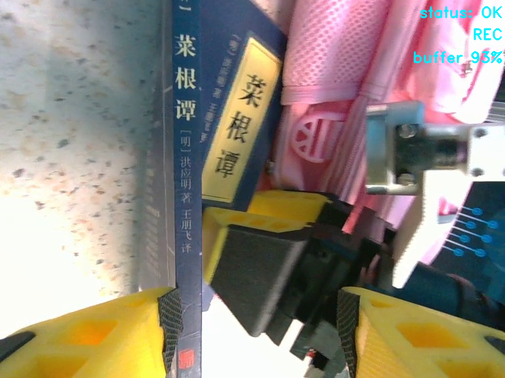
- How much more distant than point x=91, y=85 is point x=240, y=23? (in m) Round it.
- 0.03 metres
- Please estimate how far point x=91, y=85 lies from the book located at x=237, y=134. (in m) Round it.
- 0.08 metres
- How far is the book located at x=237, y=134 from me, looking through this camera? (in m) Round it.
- 0.17 metres
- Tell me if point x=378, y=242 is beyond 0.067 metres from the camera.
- Yes
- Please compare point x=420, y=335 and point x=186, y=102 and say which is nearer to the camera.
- Point x=420, y=335
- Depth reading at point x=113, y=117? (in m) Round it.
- 0.13 metres
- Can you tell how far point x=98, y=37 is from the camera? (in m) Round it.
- 0.12 metres
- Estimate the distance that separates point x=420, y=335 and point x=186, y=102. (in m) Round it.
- 0.10 metres
